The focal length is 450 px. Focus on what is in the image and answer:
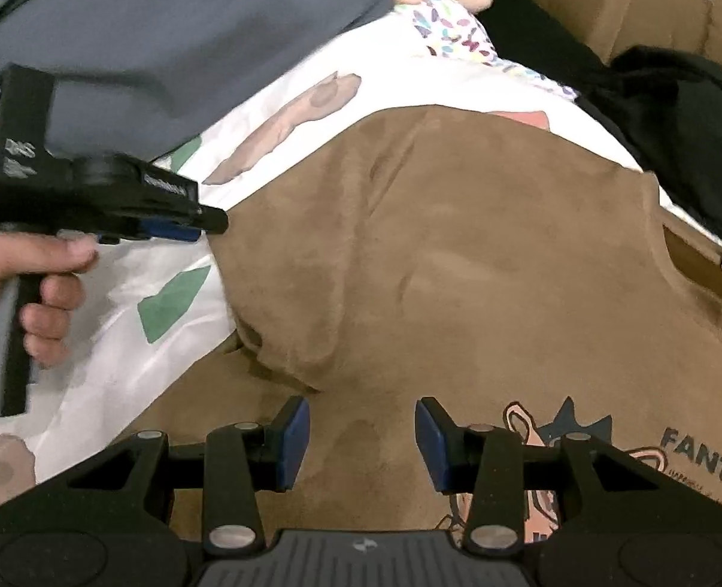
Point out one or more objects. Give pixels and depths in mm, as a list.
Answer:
- black garment (717, 148): 282 mm
- white patterned sheet (161, 315): 296 mm
- brown T-shirt (490, 255): 277 mm

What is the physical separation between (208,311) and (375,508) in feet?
0.568

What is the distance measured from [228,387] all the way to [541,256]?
0.213 meters

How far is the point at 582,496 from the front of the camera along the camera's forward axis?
0.206 feet

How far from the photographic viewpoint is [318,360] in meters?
0.252

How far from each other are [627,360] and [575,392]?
4.4 centimetres

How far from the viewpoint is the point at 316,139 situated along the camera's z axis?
362 mm

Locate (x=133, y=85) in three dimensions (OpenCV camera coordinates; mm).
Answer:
(-202, -184, 328)

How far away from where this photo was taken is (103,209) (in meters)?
0.215

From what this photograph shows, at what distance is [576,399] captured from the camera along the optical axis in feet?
0.735

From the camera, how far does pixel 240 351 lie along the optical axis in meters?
0.261

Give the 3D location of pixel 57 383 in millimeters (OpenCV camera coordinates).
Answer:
(-220, 63, 265)

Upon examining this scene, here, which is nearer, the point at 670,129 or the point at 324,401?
the point at 324,401

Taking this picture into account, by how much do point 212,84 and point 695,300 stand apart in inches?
17.18

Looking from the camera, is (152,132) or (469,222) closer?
(469,222)

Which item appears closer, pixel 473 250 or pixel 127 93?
pixel 473 250

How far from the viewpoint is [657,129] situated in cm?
33.0

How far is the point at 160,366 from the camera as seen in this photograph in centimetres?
26.8
